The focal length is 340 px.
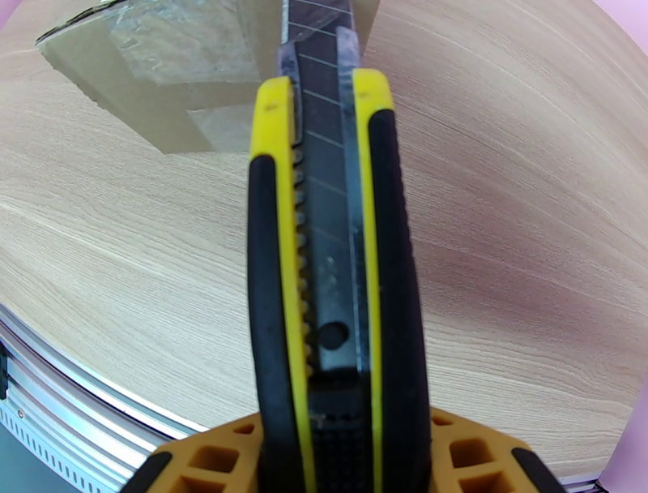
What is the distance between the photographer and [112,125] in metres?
0.220

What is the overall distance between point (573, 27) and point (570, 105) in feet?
0.525

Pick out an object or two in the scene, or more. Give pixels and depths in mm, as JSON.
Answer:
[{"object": "yellow-and-black utility knife", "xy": [325, 284], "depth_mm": 63}]

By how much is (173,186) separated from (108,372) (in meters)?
0.161

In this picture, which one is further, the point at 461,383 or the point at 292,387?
the point at 461,383

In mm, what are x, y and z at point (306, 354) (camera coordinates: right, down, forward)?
(-5, 18, 60)

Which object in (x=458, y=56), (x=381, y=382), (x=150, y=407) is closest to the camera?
(x=381, y=382)

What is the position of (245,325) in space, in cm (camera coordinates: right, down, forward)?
(-6.2, 5.0, 22.9)

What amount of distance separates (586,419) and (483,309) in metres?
0.221

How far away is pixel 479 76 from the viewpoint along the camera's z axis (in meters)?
0.253

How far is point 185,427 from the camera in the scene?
0.728 ft

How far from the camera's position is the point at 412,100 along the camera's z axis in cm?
24.5

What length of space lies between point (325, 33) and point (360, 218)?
0.049 m

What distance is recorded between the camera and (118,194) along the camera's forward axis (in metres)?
0.221

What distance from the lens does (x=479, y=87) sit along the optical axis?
25.3 centimetres

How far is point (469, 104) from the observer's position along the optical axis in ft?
0.823

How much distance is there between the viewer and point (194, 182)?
0.747 feet

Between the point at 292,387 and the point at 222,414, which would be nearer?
the point at 292,387
